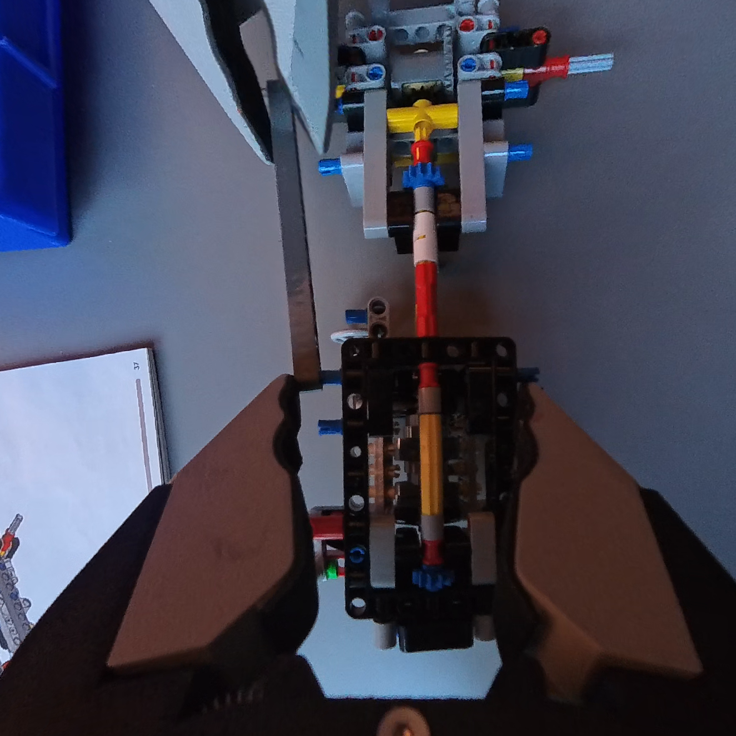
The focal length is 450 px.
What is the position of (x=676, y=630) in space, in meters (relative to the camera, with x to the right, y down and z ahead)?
(0.044, 0.038, 0.056)

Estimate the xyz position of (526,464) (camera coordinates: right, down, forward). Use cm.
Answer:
(3.6, 2.3, 9.6)

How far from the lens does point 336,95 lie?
0.568 ft

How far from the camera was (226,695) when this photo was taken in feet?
0.201

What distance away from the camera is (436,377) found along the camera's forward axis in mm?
141

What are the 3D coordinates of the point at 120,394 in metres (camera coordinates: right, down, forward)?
(-0.112, 0.016, 0.218)

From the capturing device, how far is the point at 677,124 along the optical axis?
18.5 cm

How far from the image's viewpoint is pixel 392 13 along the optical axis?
177 mm

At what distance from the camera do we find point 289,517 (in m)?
0.081

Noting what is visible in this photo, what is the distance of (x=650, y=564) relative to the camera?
0.066 meters

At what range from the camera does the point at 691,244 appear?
0.177 metres

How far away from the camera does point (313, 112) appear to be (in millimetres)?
165

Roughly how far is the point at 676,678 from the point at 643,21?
0.240 metres
